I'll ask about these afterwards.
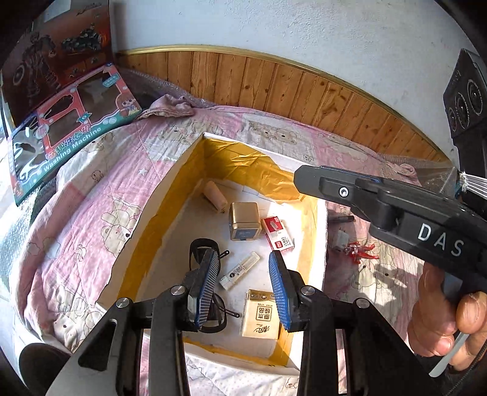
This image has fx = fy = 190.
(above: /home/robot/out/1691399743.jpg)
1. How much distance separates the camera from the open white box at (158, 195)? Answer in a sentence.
The camera depth at the open white box at (158, 195) is 23.1 cm.
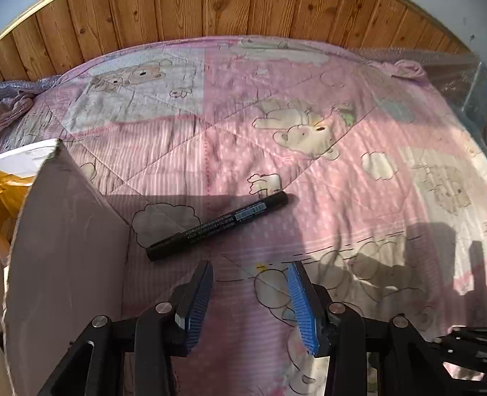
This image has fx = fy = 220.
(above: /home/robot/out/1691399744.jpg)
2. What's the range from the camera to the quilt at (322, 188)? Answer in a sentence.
Measured from the camera, the quilt at (322, 188) is 22.1 cm away.
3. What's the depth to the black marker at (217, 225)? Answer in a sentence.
Looking through the camera, the black marker at (217, 225) is about 18.3 cm away.
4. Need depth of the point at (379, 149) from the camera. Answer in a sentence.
In this image, the depth of the point at (379, 149) is roughly 26.0 cm.
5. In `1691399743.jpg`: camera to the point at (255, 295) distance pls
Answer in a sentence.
The estimated depth of the point at (255, 295) from the camera is 25.3 cm.
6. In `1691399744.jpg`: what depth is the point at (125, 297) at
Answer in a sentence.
Along the camera's viewing axis, the point at (125, 297) is 15.5 cm out.
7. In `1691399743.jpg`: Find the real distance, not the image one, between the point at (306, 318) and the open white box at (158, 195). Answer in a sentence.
Between the point at (306, 318) and the open white box at (158, 195), the distance is 22.5 cm.
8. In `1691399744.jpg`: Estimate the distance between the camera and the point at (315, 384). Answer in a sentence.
The range from the camera to the point at (315, 384) is 12.7 cm.
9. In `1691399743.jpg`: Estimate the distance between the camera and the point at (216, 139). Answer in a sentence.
The point at (216, 139) has a depth from the camera of 30.7 cm.
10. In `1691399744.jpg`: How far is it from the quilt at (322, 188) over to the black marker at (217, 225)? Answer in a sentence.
Taking depth into account, the quilt at (322, 188) and the black marker at (217, 225) are 11.5 cm apart.
